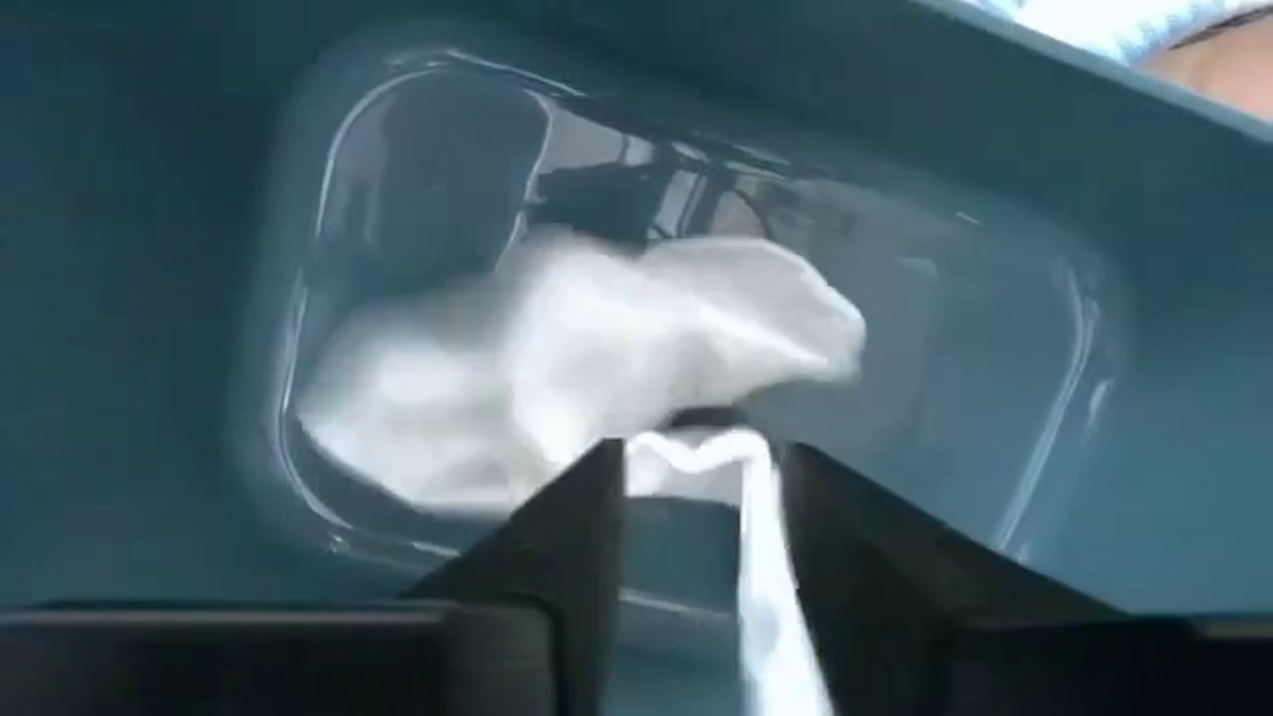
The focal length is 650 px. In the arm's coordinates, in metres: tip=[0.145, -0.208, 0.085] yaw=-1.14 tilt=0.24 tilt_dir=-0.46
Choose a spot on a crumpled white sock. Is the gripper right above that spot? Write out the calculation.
Crumpled white sock: pixel (577, 358)
Spot straight below the gripper: (632, 386)
Error right in the picture ≈ -0.014 m
Error up in the picture ≈ 0.008 m
Picture right, in the arm's axes = (cos(yaw), sin(yaw)) = (cos(-1.14), sin(-1.14)) = (0.418, -0.909)
Picture up, in the arm's axes = (-sin(yaw), cos(yaw)) = (0.909, 0.418)
Move = error right * picture right + error up * picture up = -0.014 * (0.418, -0.909) + 0.008 * (0.909, 0.418) = (0.001, 0.016) m
Target = tip + move = (0.145, -0.208) + (0.001, 0.016) = (0.146, -0.192) m
Distance to move = sqrt(0.001^2 + 0.016^2) = 0.016 m
Lined up (within 0.02 m)? 0.016 < 0.02, so yes
